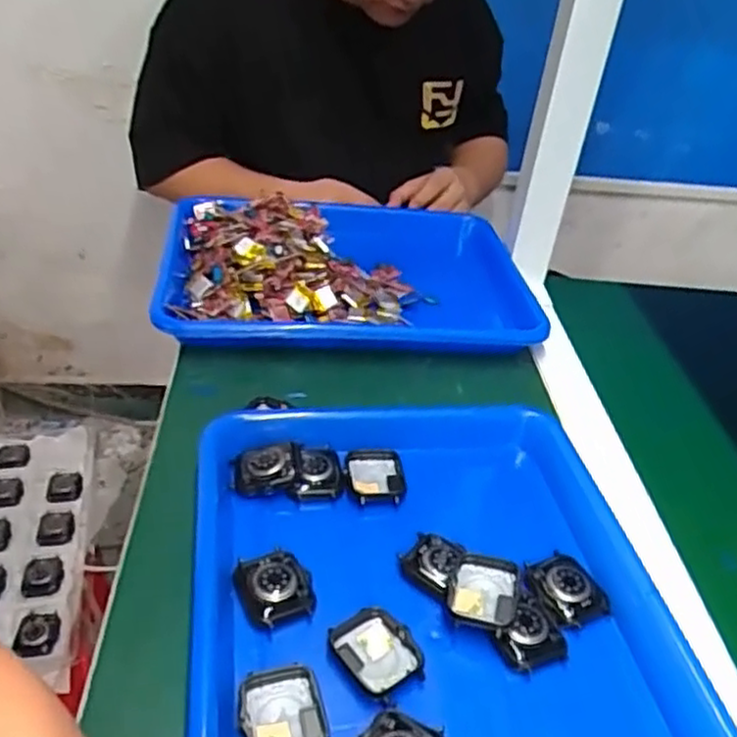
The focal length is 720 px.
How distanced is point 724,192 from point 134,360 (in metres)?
1.171

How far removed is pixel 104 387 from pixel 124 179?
1.670ft

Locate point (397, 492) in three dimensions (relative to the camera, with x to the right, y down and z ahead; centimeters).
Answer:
(1.8, 7.9, 45.9)

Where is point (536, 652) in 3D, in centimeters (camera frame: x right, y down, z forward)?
(8.9, 14.9, 38.0)

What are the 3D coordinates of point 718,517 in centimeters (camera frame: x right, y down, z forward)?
(45.8, 19.5, 94.1)

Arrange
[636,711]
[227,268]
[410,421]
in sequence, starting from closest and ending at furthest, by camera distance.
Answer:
1. [636,711]
2. [410,421]
3. [227,268]

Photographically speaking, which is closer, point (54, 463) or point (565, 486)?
point (565, 486)

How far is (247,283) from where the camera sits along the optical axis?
2.007 feet

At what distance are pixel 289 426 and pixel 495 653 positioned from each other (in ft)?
0.651

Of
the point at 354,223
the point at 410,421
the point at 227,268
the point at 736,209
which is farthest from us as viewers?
the point at 736,209

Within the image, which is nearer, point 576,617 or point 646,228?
point 576,617

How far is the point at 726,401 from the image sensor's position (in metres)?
0.863

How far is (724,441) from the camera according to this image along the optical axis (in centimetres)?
89.4

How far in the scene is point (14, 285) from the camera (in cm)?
136.2

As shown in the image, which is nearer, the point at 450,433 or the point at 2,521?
the point at 450,433

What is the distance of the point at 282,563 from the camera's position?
0.402 meters

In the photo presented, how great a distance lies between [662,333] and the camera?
2.675 feet

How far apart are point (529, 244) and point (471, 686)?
0.439m

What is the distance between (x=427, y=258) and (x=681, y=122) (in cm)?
74.4

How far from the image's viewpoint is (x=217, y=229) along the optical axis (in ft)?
2.273

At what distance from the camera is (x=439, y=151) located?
1090 mm

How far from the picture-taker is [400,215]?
0.756 m

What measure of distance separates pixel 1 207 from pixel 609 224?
1.107 metres
